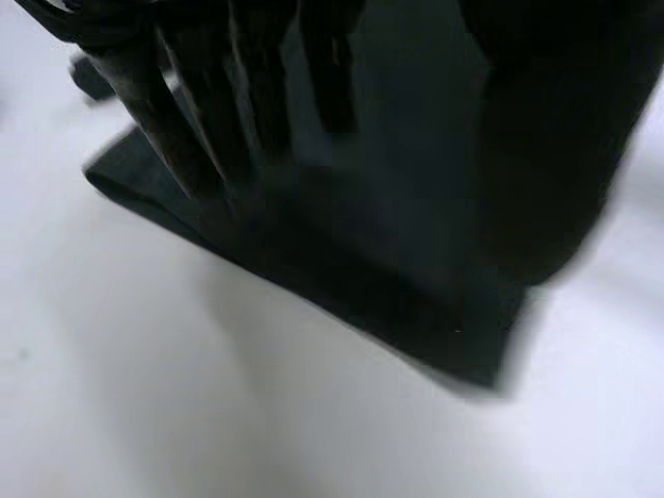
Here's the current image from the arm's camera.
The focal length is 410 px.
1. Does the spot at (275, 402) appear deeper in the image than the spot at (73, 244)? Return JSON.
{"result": false}
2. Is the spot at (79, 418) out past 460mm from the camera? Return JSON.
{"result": false}
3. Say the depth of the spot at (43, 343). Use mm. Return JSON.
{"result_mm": 225}
